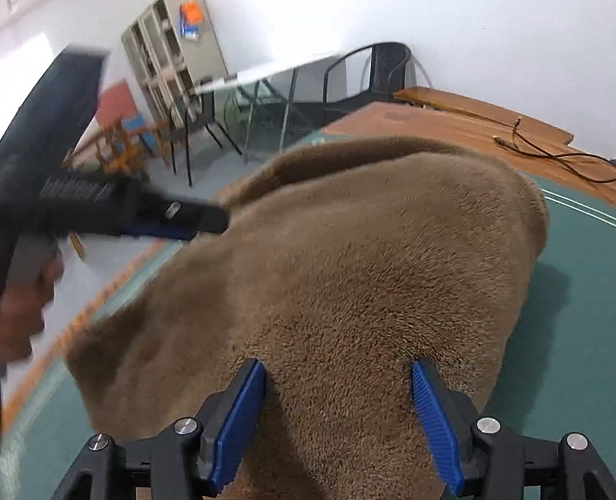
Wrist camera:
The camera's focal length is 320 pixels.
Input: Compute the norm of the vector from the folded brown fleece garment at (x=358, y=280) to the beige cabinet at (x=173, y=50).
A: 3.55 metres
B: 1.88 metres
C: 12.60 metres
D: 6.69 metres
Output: A
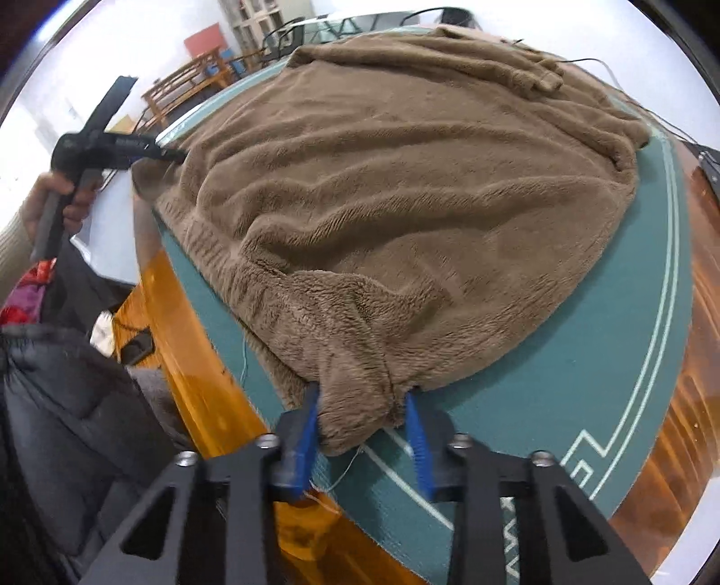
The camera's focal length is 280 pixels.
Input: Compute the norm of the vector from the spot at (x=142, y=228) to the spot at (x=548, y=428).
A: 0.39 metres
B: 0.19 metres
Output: A
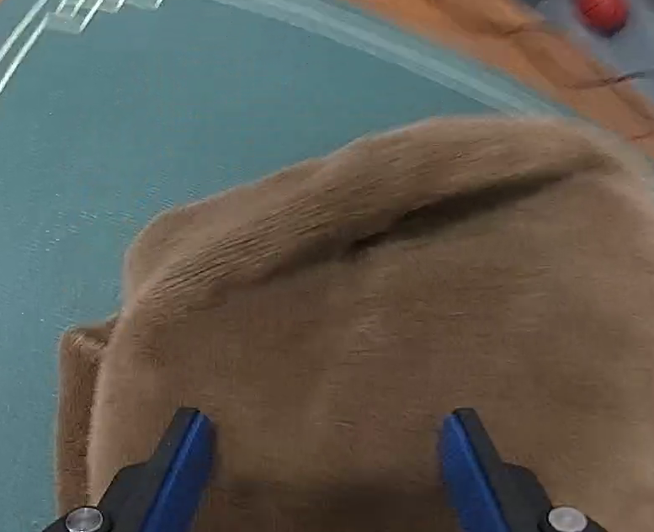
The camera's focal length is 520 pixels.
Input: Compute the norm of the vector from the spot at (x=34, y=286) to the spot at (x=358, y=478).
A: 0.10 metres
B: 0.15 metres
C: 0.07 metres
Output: B
